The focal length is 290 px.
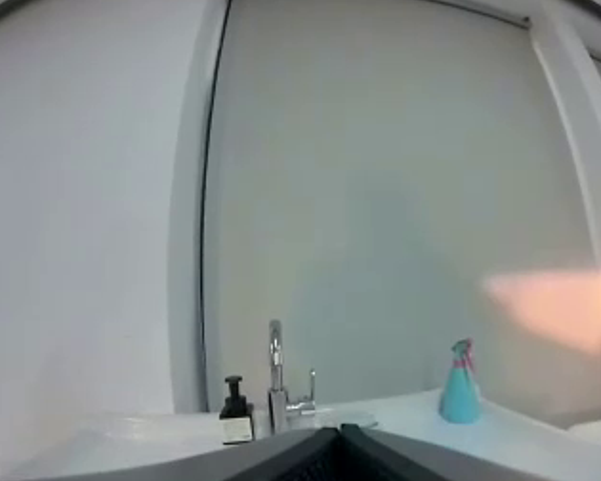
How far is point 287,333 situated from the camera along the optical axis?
794 mm

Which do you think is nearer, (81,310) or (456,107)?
(81,310)

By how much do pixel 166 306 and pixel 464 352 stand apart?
2.350 ft

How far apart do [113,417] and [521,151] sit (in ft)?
5.403

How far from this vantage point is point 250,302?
82.3 cm

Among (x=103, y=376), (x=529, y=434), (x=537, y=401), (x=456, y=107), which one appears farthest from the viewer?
(x=456, y=107)

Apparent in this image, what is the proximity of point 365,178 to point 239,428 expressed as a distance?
2.611 feet

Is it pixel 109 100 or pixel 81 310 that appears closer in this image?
pixel 81 310

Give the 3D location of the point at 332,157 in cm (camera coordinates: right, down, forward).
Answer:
(10.3, -27.8, 95.3)

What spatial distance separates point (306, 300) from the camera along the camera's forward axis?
2.693 feet

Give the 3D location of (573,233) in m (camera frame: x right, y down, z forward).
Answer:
(1.121, -0.071, 0.888)

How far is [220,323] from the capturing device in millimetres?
809

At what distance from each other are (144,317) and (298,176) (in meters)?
0.604

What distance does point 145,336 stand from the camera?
643mm

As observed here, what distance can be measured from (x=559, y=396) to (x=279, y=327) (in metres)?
1.095

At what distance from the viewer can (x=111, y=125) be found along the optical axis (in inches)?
31.81

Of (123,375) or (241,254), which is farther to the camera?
(241,254)

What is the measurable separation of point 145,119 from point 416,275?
3.092 ft

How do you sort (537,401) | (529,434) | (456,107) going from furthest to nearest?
1. (456,107)
2. (537,401)
3. (529,434)

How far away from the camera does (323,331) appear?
794 mm

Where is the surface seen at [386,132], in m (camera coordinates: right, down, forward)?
(0.295, -0.391, 0.983)

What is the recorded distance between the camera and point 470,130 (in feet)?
3.282

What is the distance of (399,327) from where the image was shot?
2.602 ft
